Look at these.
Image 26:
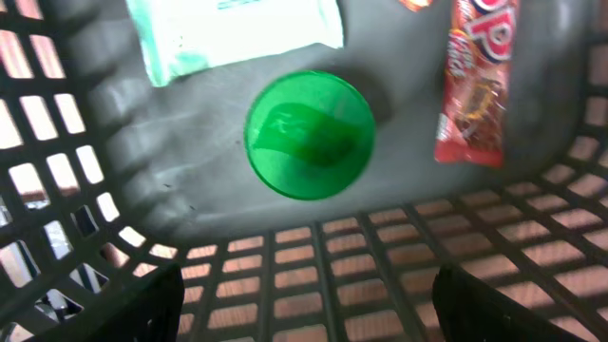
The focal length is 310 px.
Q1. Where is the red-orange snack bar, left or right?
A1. right

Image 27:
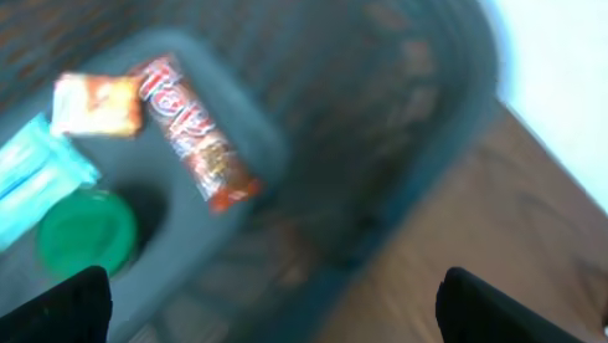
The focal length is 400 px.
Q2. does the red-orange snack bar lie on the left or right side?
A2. left

